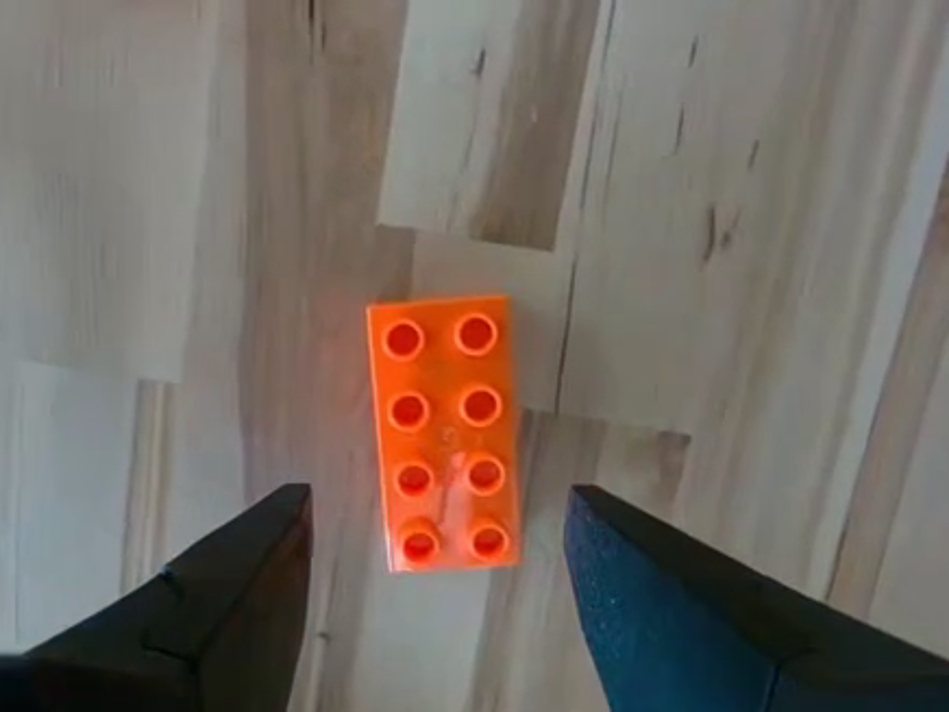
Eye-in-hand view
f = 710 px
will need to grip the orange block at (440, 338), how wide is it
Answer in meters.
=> 0.032
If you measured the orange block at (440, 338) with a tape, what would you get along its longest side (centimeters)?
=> 6.3
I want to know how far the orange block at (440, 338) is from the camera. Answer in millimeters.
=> 158
